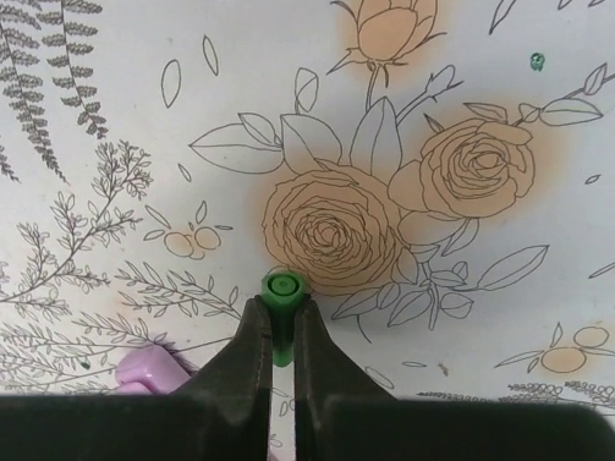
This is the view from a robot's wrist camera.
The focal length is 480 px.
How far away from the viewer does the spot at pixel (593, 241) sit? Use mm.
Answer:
Close to 119 millimetres.
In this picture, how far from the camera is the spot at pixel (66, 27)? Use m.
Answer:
Roughly 0.119 metres.
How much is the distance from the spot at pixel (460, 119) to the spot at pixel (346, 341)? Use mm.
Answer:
My estimate is 78 millimetres.
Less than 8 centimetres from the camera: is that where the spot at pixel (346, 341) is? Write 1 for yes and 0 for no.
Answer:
0
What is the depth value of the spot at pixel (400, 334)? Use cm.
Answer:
It's 14.8 centimetres away.
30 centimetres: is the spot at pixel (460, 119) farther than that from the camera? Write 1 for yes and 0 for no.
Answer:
0
